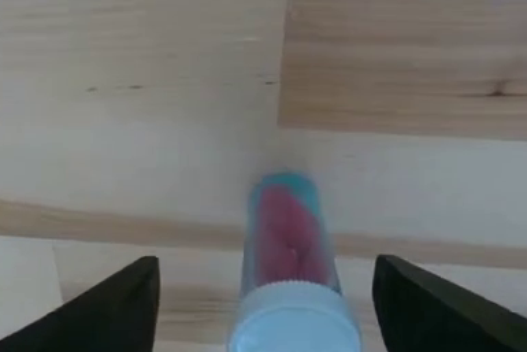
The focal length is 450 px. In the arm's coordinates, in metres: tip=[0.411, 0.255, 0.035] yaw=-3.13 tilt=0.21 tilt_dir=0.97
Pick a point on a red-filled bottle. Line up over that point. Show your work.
Red-filled bottle: pixel (290, 292)
Going straight down, the gripper lands at: (268, 274)
Offset right in the image ≈ 0.004 m
Offset up in the image ≈ 0.014 m, after correcting for the viewing angle (in raw pixels, the point is below the landing spot)
Image right, in the arm's axes = (cos(yaw), sin(yaw)) = (cos(-3.13), sin(-3.13)) = (-1.000, -0.012)
Image up, in the arm's axes = (-sin(yaw), cos(yaw)) = (0.012, -1.000)
Move = offset right * image right + offset up * image up = 0.004 * (-1.000, -0.012) + 0.014 * (0.012, -1.000) = (-0.004, -0.014) m
Goal = tip + move = (0.411, 0.255) + (-0.004, -0.014) = (0.407, 0.241) m
Distance to move = sqrt((-0.004)^2 + (-0.014)^2) = 0.015 m
Lined up before moving (within 0.02 m)? 0.015 < 0.02, so yes
